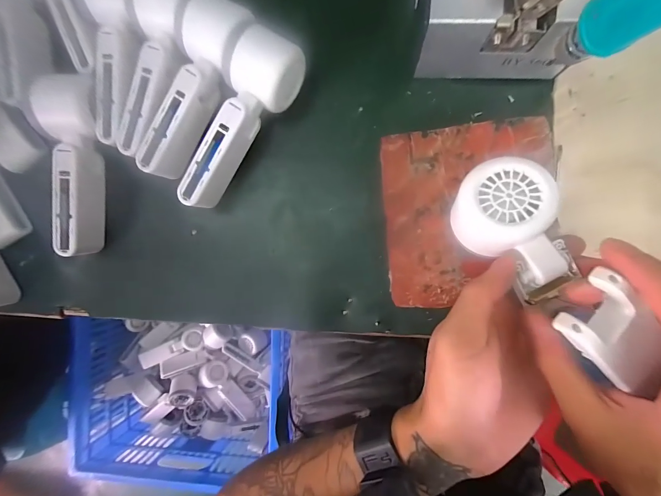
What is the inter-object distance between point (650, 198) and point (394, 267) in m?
0.23

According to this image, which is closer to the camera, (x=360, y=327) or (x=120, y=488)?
(x=360, y=327)

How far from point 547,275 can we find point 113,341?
0.88 meters

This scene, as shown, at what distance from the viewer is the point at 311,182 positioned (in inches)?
12.17

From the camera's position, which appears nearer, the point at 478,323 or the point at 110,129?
the point at 478,323

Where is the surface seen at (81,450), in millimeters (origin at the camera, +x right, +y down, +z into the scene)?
(-527, 428, 672)

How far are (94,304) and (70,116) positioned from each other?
7.21 inches

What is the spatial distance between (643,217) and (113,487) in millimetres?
1549

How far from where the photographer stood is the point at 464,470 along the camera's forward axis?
205mm

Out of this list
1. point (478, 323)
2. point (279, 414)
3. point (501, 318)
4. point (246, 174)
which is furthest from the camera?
point (279, 414)

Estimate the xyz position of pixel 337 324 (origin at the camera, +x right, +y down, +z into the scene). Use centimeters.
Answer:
(0.7, 7.4, 30.7)

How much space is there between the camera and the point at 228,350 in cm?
74.1

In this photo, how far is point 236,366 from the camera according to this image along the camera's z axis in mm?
769

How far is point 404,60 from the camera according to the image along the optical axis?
0.970ft

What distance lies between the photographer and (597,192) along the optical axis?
10.98 inches

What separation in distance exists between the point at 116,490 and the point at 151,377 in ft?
2.34

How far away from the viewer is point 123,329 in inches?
30.46

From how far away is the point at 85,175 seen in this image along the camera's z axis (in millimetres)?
298

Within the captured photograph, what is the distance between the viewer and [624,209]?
27.6 centimetres

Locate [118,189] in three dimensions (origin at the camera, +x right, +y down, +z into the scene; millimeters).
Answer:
(-224, -62, 337)

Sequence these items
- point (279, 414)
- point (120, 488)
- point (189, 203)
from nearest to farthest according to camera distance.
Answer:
1. point (189, 203)
2. point (279, 414)
3. point (120, 488)

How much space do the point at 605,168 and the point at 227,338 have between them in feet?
2.36

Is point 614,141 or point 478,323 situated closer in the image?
point 478,323
